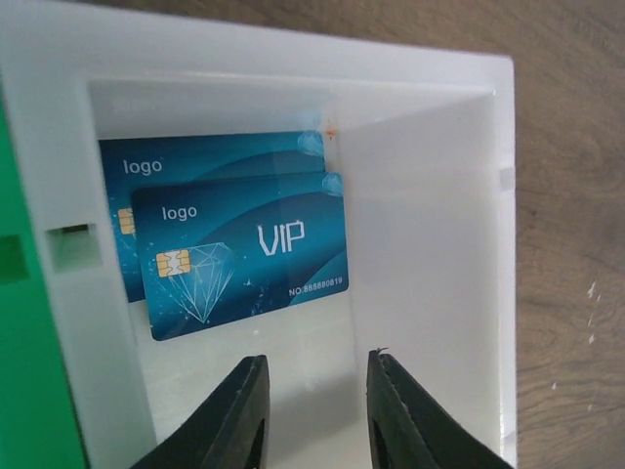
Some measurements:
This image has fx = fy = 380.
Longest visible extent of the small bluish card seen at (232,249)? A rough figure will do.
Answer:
~0.08 m
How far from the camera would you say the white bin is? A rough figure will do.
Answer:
~0.13 m
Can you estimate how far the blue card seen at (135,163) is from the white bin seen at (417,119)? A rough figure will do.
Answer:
~0.10 m
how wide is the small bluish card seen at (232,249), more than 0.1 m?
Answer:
No
